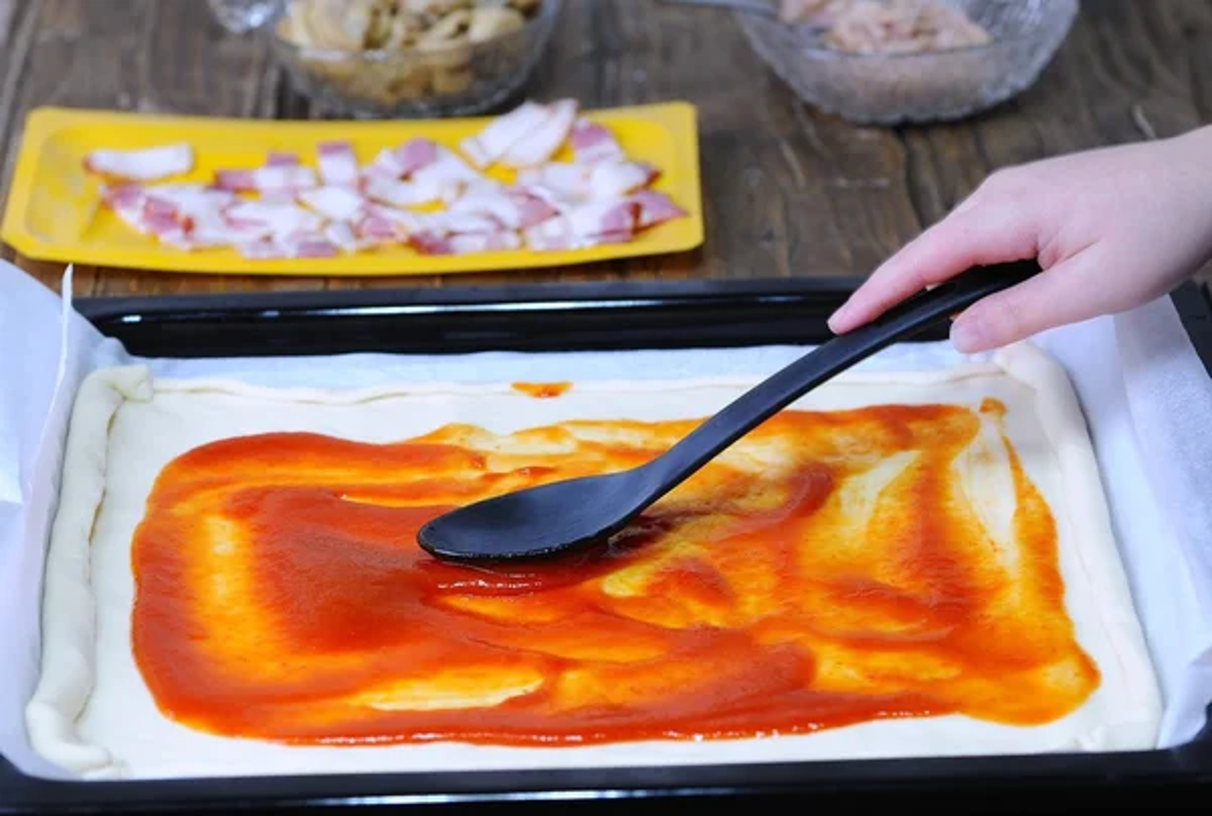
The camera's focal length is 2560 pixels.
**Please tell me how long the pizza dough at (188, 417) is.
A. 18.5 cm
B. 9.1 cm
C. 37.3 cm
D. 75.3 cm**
C

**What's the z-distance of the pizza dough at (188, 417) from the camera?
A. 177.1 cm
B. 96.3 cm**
B

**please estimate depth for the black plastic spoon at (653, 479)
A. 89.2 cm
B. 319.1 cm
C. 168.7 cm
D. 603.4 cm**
A

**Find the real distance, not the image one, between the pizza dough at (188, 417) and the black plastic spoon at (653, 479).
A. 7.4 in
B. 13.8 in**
A

